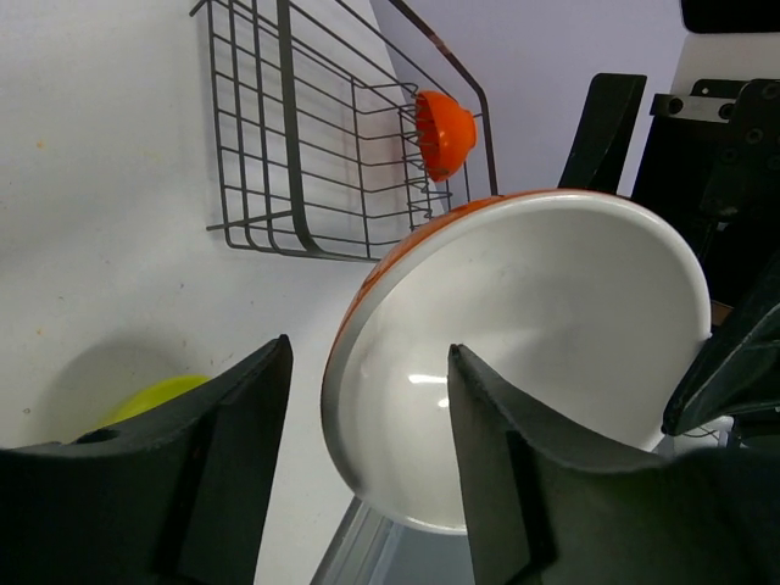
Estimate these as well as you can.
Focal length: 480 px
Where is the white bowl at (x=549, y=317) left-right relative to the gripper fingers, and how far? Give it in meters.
0.058m right or so.
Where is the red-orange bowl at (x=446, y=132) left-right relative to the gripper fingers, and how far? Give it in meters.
0.067m right or so.
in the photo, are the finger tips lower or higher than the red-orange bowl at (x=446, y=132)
In the photo, the finger tips appear lower than the red-orange bowl at (x=446, y=132).
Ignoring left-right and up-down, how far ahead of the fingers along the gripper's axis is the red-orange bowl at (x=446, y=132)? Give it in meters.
Looks like 0.409m.
